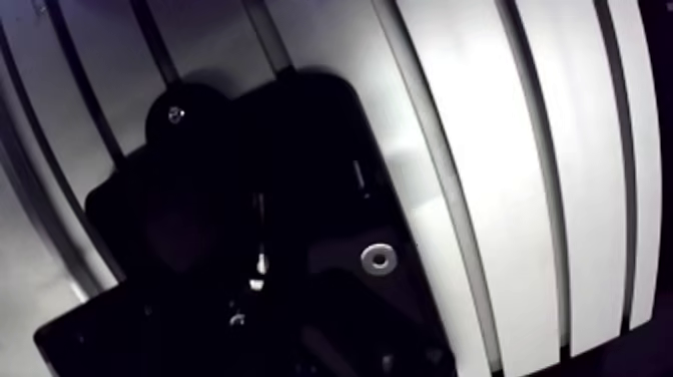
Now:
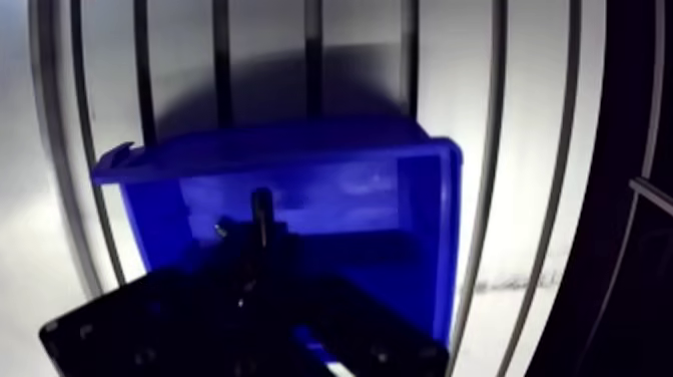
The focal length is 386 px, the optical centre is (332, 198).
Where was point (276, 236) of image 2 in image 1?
moved
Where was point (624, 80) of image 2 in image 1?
out of view
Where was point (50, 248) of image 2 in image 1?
out of view
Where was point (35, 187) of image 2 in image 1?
out of view
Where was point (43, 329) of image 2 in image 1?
on the gripper
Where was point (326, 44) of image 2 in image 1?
out of view
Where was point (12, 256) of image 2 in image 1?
out of view
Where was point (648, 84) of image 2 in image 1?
out of view
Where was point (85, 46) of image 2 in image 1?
out of view
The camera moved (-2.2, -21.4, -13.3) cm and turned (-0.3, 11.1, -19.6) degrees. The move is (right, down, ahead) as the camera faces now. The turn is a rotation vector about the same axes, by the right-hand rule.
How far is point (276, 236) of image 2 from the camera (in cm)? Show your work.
Match in image 1: it moved, so can't triangulate
Depth ≈ 16.8 cm
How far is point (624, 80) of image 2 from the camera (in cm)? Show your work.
Match in image 1: out of view, so can't triangulate
Depth ≈ 104.0 cm
